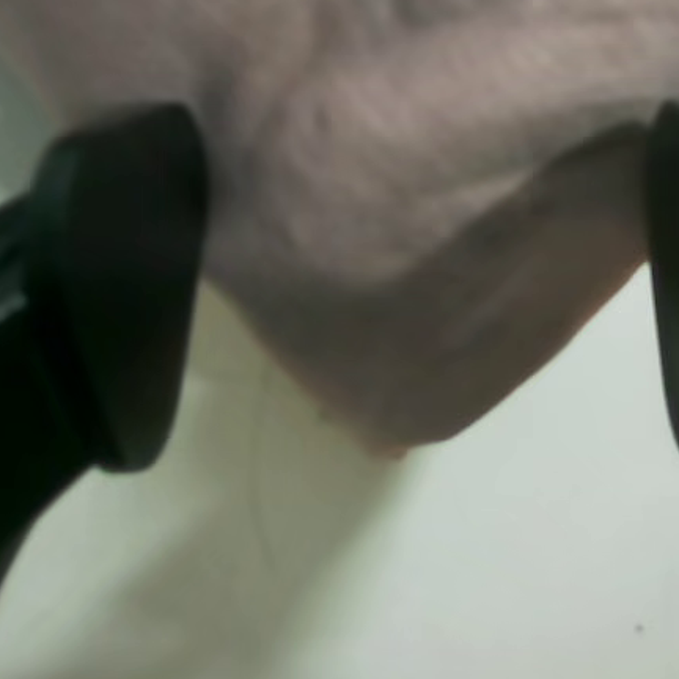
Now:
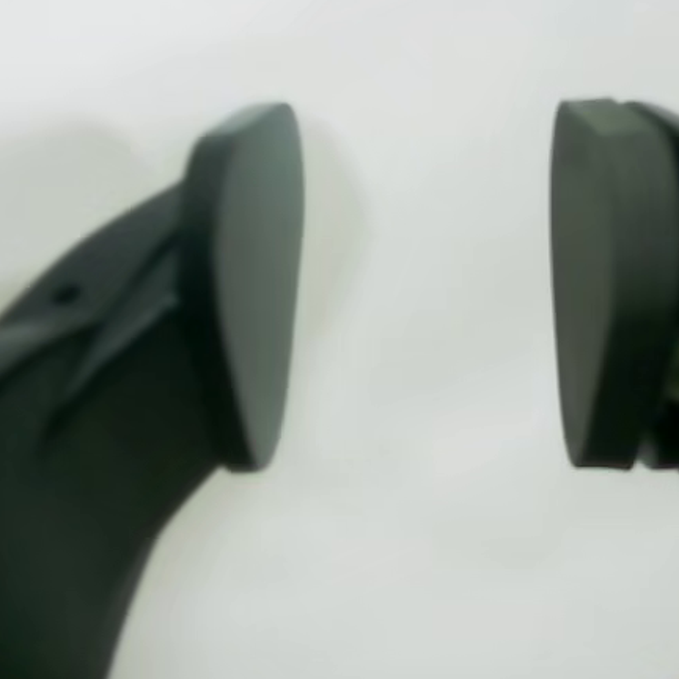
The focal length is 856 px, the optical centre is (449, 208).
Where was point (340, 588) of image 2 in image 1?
out of view
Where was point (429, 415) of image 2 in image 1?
out of view
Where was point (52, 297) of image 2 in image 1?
on the gripper
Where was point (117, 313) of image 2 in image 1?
on the gripper
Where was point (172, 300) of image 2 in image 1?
on the gripper
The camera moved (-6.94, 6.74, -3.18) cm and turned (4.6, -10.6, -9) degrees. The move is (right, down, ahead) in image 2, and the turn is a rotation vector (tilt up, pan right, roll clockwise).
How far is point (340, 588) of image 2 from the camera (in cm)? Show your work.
In image 1: out of view, so can't triangulate
Depth ~ 17.8 cm
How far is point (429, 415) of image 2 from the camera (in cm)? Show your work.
In image 1: out of view, so can't triangulate
Depth ~ 17.6 cm
